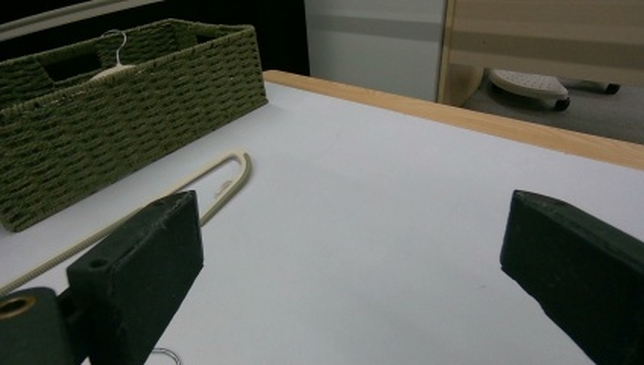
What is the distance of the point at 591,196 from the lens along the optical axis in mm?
306

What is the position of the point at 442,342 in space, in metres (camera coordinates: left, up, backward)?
(-0.080, -0.106, -0.216)

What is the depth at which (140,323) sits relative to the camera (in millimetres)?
63

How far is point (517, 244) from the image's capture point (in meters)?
0.081

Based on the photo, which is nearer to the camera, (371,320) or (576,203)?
(371,320)

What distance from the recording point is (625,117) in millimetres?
1488

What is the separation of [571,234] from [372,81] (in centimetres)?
168.8

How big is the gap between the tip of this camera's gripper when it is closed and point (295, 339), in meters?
0.157

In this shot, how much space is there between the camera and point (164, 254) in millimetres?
70

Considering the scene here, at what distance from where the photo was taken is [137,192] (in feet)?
1.287

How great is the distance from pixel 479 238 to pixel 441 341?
103 mm

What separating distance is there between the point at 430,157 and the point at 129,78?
36.6cm

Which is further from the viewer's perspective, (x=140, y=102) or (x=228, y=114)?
(x=228, y=114)

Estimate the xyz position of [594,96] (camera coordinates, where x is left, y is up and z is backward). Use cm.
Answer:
(-139.6, 43.7, -167.3)

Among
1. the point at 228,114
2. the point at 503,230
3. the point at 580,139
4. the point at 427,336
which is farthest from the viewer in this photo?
the point at 228,114

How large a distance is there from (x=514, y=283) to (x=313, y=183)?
0.687ft

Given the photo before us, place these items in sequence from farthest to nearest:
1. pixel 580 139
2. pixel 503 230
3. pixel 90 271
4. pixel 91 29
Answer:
pixel 91 29, pixel 580 139, pixel 503 230, pixel 90 271

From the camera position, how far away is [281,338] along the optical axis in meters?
0.230

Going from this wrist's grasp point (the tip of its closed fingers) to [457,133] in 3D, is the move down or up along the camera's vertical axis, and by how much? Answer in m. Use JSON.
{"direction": "up", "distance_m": 0.069}

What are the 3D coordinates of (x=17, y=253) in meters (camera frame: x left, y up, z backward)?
(0.305, -0.071, -0.330)

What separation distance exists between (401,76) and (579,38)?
66.7cm

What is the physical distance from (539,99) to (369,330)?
1.922 m

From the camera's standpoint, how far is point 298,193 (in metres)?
0.356

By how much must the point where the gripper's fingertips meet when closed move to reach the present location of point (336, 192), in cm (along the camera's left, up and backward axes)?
(-0.7, -0.4, -24.0)

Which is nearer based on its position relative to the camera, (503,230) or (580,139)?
(503,230)

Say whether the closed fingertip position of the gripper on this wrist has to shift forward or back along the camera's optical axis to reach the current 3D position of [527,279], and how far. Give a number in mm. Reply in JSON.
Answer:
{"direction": "back", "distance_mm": 33}

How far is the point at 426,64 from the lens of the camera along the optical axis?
1.459 meters
